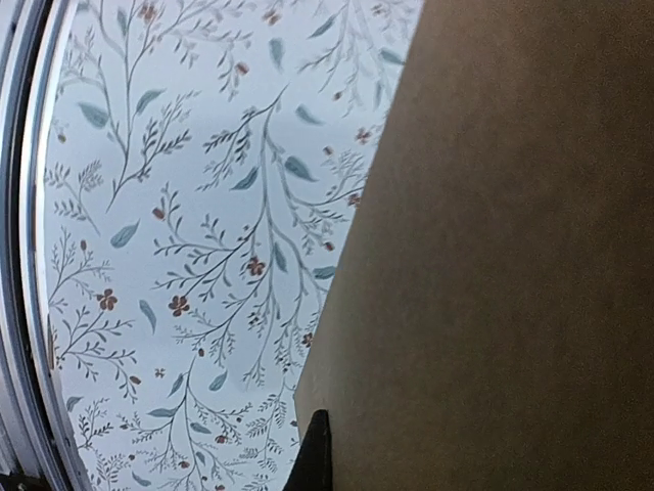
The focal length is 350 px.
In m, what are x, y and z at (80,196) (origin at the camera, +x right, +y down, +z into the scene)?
(-0.194, -0.036, 0.224)

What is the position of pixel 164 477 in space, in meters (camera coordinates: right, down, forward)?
(-0.180, 0.255, 0.293)

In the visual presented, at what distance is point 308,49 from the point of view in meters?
0.265

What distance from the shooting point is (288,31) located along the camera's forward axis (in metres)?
0.256

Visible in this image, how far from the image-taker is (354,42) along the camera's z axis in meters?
0.278

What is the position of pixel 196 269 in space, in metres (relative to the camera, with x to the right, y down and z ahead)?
(-0.108, 0.021, 0.270)

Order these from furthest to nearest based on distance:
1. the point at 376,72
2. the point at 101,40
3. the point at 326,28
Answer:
the point at 376,72, the point at 326,28, the point at 101,40

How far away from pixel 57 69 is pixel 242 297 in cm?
25.1

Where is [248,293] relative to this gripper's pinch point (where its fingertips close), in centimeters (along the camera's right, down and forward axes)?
(-6.9, -1.0, 19.7)

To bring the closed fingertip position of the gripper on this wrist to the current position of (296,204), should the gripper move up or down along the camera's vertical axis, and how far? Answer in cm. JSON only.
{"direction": "up", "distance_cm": 8.6}

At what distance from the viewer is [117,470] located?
0.272 meters

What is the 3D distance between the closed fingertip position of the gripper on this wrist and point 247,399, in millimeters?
251

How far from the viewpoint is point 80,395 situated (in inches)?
9.75

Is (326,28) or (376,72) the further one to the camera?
(376,72)

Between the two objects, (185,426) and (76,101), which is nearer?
(76,101)

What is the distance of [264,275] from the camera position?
0.292m

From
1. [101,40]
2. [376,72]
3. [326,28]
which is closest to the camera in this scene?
[101,40]

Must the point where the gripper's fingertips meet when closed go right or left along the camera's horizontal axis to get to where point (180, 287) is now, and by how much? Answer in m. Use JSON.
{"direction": "left", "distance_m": 0.123}

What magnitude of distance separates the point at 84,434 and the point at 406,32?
512mm

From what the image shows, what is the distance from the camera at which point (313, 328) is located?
0.320 metres

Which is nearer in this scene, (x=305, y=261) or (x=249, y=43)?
(x=249, y=43)

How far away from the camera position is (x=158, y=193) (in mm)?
248

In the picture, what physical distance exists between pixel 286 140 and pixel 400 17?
17.2 centimetres

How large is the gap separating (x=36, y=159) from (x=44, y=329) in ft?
0.489

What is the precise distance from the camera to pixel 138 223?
24.6cm

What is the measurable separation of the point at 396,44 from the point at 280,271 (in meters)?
0.239

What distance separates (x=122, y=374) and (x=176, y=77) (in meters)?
0.258
